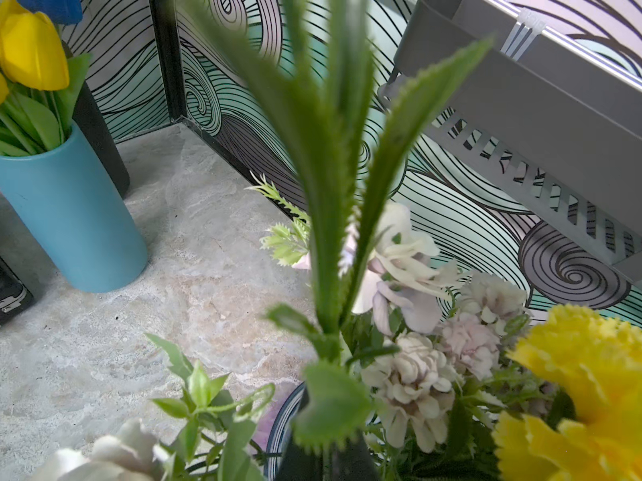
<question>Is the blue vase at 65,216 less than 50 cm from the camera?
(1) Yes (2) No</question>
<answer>1</answer>
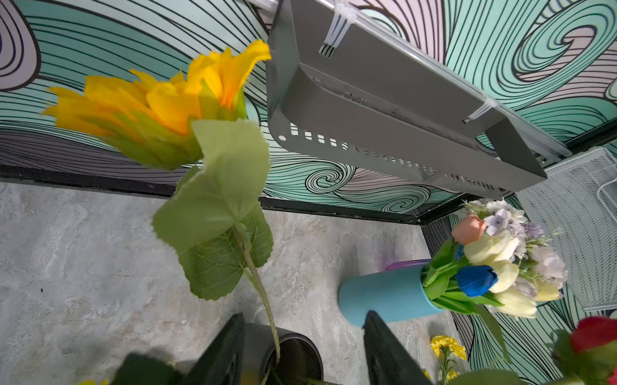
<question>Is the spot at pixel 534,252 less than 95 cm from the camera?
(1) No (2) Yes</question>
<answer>2</answer>
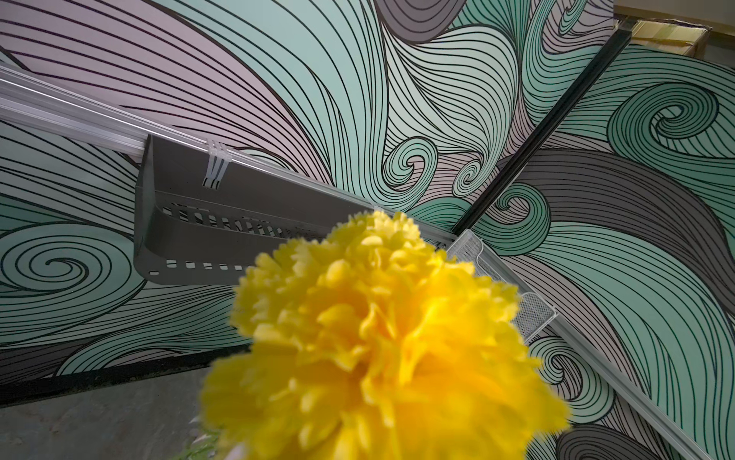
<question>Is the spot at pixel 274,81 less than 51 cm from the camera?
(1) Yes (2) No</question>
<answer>1</answer>
